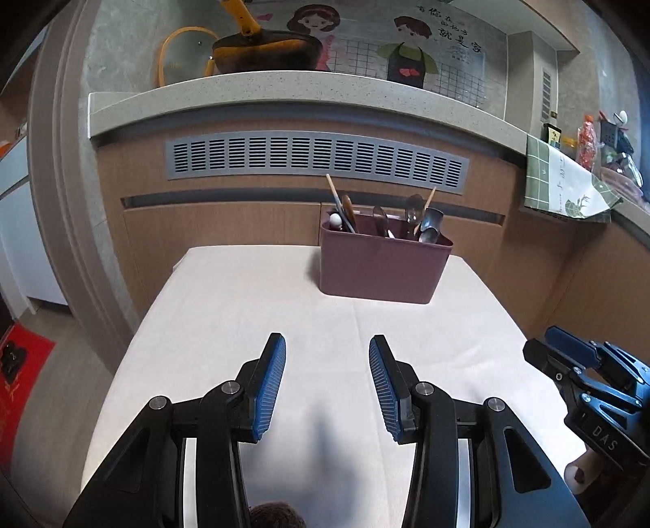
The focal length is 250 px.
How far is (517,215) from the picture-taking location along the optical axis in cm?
47.6

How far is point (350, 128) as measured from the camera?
1.237 ft

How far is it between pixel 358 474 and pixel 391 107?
19.21 inches

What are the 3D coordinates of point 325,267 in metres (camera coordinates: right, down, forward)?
(-0.001, -0.010, 0.349)

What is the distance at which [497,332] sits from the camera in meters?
0.320

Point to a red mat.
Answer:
[20,373]

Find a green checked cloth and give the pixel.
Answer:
[560,182]

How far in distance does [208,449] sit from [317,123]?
1.444 feet

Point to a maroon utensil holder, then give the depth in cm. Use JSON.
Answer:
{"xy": [384, 266], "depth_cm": 33.7}

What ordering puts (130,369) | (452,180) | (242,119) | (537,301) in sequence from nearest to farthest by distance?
(130,369) → (242,119) → (452,180) → (537,301)

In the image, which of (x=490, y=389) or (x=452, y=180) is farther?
(x=452, y=180)

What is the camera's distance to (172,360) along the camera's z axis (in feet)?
0.795

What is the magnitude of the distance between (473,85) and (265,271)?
1.165 m

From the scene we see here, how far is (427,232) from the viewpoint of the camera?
0.369 metres

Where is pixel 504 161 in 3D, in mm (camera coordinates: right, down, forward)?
(396, -249, 407)

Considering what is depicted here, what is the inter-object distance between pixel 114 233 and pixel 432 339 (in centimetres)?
68.0

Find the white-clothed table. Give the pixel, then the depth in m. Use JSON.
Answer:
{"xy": [243, 325], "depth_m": 0.306}

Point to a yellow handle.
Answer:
(242, 18)

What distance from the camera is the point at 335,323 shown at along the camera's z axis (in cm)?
32.4

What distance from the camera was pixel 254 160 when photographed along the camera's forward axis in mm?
393

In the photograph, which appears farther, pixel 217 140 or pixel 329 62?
pixel 329 62

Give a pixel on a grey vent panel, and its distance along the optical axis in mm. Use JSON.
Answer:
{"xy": [317, 160], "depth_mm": 403}

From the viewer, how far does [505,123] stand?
1.102 ft
